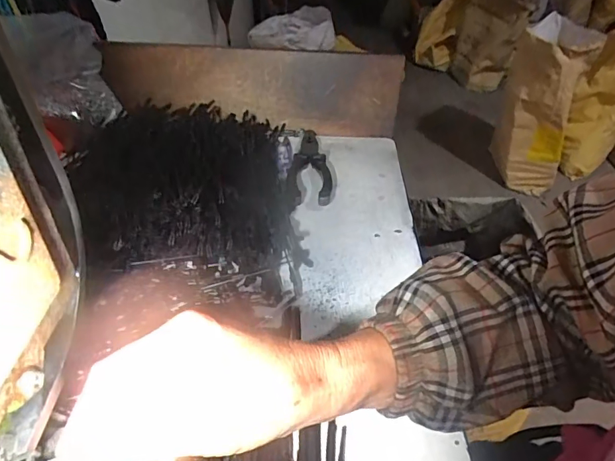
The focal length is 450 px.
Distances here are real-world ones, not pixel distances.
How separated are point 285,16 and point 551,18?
143.7 centimetres

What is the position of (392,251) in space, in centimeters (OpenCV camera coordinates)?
(8.3, 2.0, 43.2)

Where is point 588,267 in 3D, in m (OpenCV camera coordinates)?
(0.165, 0.022, 0.257)

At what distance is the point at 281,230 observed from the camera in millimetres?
437

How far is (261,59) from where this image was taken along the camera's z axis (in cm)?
57.8

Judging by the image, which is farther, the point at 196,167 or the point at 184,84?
the point at 184,84

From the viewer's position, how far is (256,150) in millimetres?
548

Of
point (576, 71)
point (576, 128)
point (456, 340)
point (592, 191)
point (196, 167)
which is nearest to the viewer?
point (456, 340)

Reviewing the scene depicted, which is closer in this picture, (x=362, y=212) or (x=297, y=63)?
(x=362, y=212)

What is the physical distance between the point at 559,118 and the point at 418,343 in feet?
6.021

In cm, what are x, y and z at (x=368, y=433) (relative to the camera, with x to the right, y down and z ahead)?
(3.9, 13.0, 28.5)

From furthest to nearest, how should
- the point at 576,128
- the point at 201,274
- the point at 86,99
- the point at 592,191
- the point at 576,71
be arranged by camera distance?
the point at 576,128 → the point at 576,71 → the point at 86,99 → the point at 201,274 → the point at 592,191

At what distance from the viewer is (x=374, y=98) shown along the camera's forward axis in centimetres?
59.5

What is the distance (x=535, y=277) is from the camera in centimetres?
29.3

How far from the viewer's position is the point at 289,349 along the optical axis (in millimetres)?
231

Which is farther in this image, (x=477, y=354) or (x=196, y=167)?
(x=196, y=167)

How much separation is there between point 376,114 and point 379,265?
0.916 feet

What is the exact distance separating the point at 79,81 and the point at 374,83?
0.360 metres

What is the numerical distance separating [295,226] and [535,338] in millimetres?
245

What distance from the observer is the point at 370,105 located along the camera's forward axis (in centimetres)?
60.6

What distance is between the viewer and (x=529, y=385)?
0.898 feet

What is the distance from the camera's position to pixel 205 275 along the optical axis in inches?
15.24

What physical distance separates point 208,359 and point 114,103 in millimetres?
467
